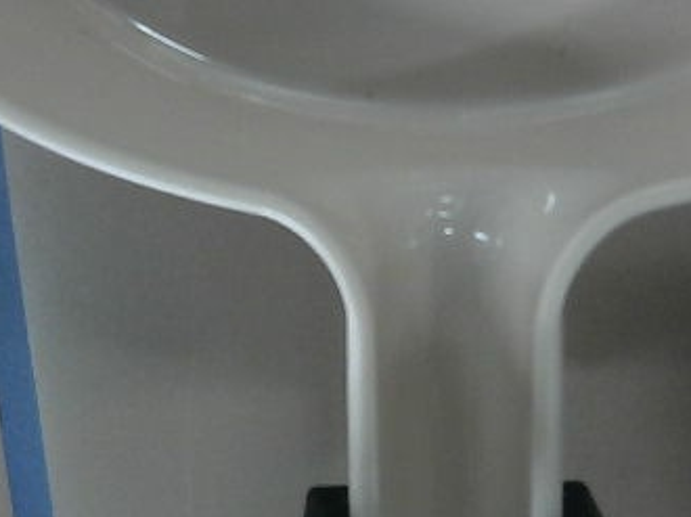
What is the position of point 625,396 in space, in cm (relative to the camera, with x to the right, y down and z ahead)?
(6.1, 3.0, 21.0)

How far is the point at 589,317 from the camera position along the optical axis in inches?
8.17

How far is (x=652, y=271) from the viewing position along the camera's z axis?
205 millimetres

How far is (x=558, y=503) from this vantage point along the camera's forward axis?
13.6 centimetres

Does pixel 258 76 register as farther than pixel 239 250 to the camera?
No

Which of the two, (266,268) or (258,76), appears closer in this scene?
(258,76)

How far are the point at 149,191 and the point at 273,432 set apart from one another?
0.060m

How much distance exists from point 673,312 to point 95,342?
126 mm

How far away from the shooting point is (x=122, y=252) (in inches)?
8.46

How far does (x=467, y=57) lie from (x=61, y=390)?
0.116m

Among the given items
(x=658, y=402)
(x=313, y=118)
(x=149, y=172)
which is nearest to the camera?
(x=149, y=172)

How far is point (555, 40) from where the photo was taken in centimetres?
18.5

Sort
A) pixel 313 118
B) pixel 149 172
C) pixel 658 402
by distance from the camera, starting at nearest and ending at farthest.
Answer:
pixel 149 172 < pixel 313 118 < pixel 658 402

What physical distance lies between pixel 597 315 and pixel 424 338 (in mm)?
76

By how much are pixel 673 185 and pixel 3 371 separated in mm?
155

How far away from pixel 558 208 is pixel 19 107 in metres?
0.079

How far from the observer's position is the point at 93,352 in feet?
0.722

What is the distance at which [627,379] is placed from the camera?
0.687 ft

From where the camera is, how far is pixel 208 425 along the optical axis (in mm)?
220

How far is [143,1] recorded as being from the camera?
0.191 meters

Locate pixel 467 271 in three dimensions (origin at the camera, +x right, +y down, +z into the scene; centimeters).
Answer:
(1.8, 0.2, 14.3)

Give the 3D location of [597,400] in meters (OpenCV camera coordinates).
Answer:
(0.055, 0.031, 0.211)

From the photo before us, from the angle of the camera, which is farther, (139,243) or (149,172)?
(139,243)
